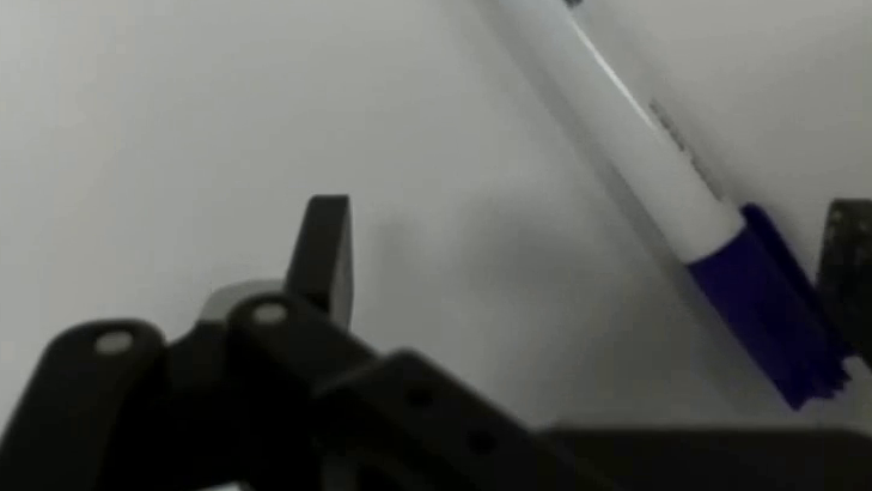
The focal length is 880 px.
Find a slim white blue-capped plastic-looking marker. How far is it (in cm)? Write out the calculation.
Pixel: (727, 244)
Opposite edges: (602, 157), (667, 108)
Size in the image = sqrt((667 - 602)^2 + (157 - 108)^2) = 81 px
Actual size: about 1.7 cm
Distance from the camera = focal length * actual size / size in the image = 880 * 1.7 / 81 = 18.5 cm
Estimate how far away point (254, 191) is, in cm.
19.8
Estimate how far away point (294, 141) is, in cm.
19.7
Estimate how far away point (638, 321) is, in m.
0.19
